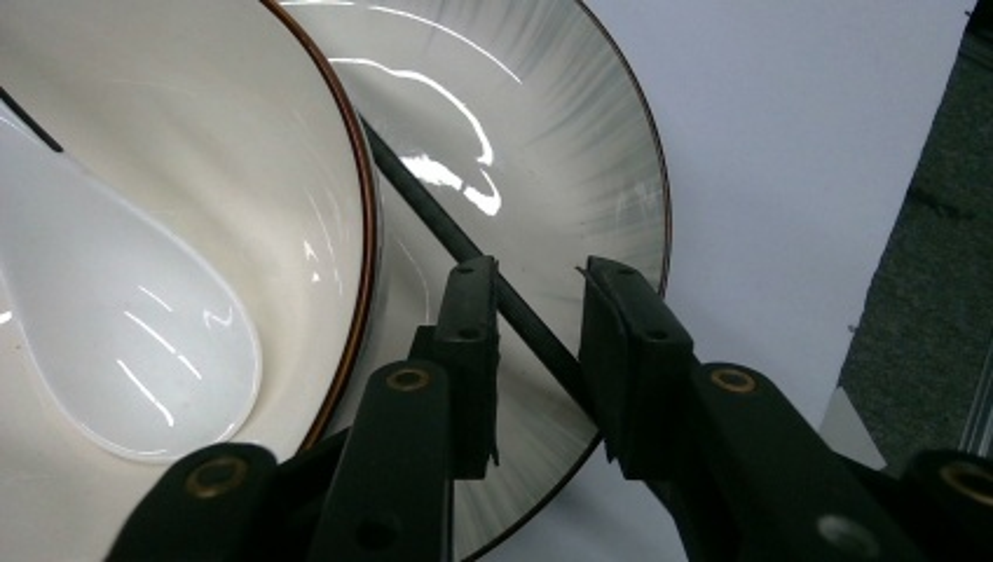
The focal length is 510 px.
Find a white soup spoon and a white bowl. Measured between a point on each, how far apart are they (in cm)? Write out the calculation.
White soup spoon: at (127, 340), depth: about 10.9 cm
White bowl: at (176, 141), depth: about 12.2 cm
Offset in the image plane: about 4.7 cm
Depth offset = 12.2 - 10.9 = 1.3 cm
Distance = sqrt(offset in the image plane^2 + depth offset^2) = sqrt(4.7^2 + 1.3^2) = 4.9 cm
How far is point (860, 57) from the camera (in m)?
0.167
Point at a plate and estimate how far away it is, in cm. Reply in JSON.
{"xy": [563, 141], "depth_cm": 13.7}
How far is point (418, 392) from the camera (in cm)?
6.8
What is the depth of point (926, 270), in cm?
85.1
